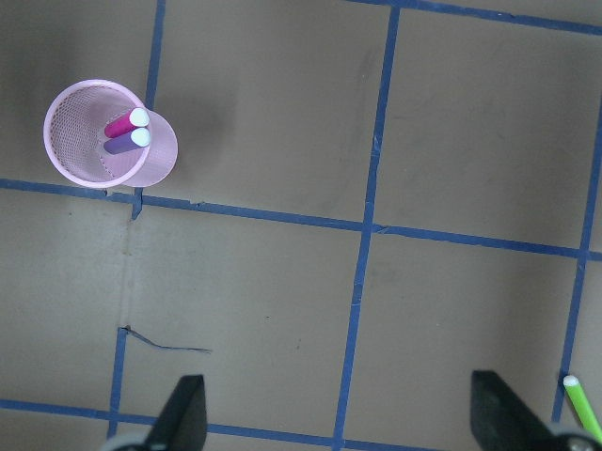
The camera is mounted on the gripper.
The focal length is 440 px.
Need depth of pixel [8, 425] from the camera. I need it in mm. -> Somewhere near 477 millimetres.
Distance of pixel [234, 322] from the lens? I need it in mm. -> About 474 millimetres from the camera.
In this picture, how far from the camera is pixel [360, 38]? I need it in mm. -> 461 millimetres.
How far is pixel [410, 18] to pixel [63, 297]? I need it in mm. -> Looks like 475 millimetres.
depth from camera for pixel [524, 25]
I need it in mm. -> I'd estimate 462 millimetres.
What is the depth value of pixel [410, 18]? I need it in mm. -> The camera is 460 millimetres from pixel [410, 18].
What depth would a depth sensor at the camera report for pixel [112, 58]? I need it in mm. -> Looks like 458 millimetres.
